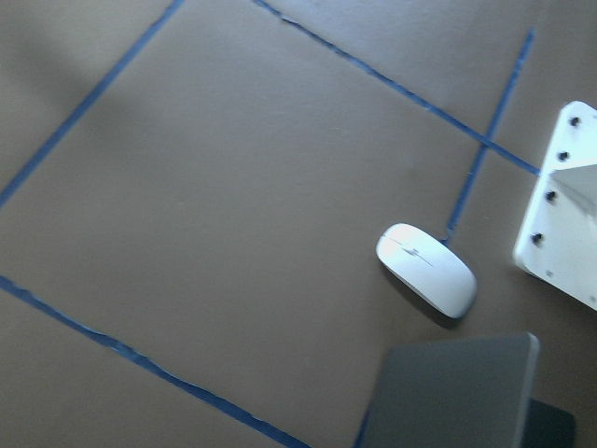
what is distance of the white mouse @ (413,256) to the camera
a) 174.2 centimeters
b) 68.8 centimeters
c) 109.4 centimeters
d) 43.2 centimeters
d)

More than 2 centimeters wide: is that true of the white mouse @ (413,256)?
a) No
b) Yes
b)

